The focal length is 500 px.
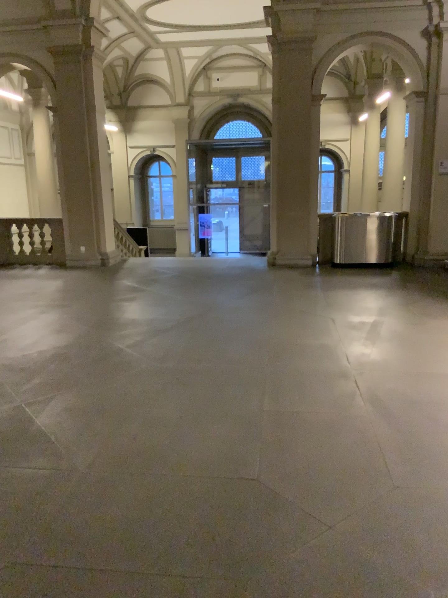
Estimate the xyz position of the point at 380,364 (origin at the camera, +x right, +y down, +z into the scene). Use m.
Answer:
(1.39, 0.63, 4.40)

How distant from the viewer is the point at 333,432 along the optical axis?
126 inches

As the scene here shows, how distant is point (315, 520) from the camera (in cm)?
237

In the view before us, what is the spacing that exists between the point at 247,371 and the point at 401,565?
2332 mm

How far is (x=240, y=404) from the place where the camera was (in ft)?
12.0

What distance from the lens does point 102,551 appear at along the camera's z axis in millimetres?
2197

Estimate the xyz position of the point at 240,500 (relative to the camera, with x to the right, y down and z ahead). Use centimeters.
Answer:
(9, 106, 254)

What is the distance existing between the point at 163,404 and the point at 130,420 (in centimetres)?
33

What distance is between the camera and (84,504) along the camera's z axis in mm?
2518

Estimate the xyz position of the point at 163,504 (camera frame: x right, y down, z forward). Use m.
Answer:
(-0.30, 1.07, 2.51)

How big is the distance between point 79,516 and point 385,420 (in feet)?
6.64

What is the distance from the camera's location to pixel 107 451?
3027 mm

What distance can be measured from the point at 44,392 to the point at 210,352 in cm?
157

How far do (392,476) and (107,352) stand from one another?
2962 millimetres

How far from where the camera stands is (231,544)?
223 centimetres

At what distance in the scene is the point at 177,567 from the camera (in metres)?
2.11

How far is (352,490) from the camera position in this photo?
8.50 ft
